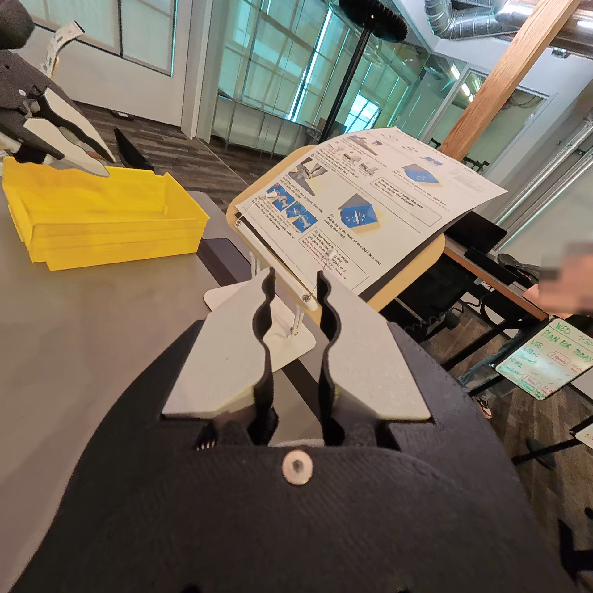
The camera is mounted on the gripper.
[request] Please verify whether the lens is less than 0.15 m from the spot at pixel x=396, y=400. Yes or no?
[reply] Yes.
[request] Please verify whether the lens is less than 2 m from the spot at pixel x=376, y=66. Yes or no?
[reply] No.
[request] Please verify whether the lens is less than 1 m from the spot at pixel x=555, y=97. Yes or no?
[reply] No.
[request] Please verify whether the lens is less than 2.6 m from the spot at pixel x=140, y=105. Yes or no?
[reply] No.
